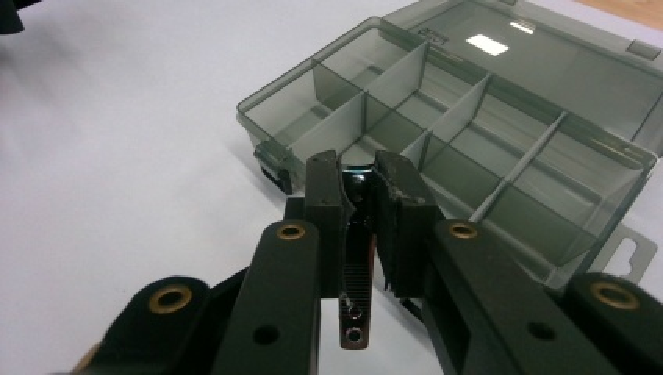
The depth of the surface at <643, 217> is 20 centimetres.
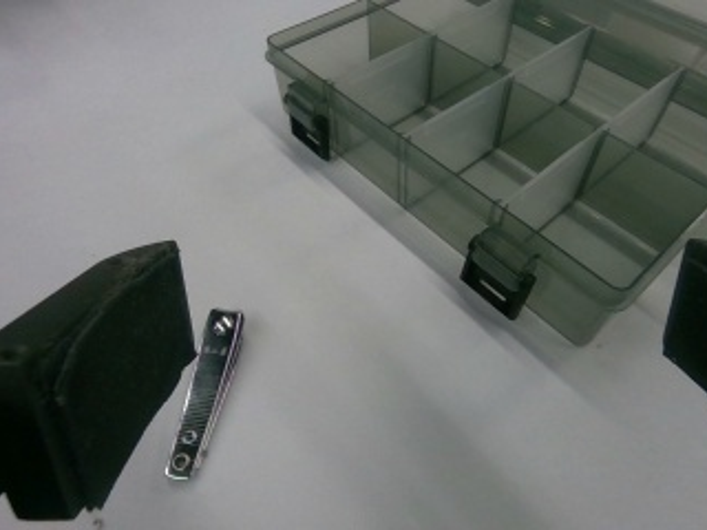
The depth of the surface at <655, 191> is 18 centimetres.
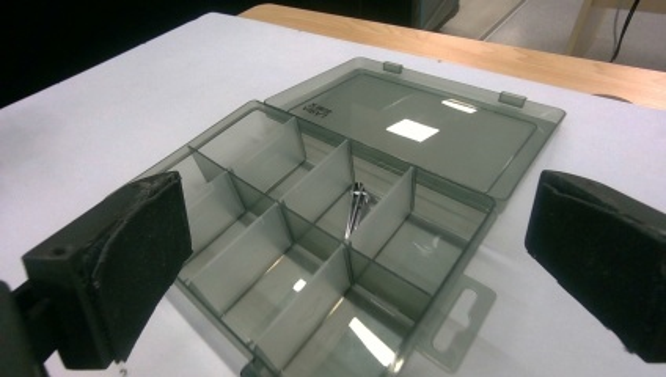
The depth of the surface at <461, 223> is 21 centimetres.
